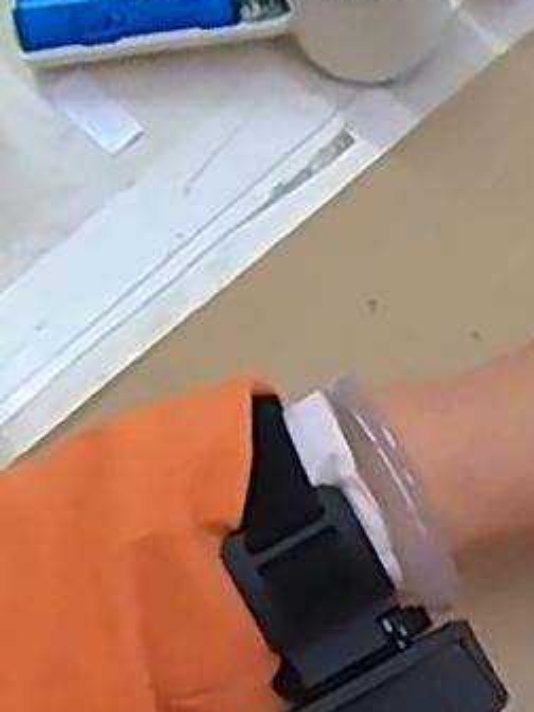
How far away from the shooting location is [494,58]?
18.35 inches

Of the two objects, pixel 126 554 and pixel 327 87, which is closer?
pixel 126 554

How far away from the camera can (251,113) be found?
45.3 centimetres

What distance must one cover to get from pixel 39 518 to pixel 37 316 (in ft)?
0.413

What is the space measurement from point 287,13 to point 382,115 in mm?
47

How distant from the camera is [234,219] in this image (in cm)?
44.1

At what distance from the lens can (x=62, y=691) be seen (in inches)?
12.08

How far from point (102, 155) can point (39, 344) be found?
0.073 metres

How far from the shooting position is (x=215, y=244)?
437 millimetres

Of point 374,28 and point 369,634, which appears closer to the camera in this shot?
point 369,634

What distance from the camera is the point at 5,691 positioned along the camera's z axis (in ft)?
0.997

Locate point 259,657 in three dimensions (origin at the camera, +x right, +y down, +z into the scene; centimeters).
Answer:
(-0.2, 7.9, 32.1)

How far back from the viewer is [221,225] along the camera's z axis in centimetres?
44.0

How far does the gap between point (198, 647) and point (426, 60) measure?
0.804 feet

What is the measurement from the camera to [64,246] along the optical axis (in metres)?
0.438

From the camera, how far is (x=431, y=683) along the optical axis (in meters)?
0.327

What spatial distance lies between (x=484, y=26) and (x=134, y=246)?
0.153 metres

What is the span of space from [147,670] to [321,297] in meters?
0.162

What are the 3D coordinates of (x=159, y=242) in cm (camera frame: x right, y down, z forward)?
(-3.6, -3.7, 43.3)

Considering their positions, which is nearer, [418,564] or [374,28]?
[418,564]

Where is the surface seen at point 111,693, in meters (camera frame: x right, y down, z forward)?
(-0.039, 0.085, 0.309)
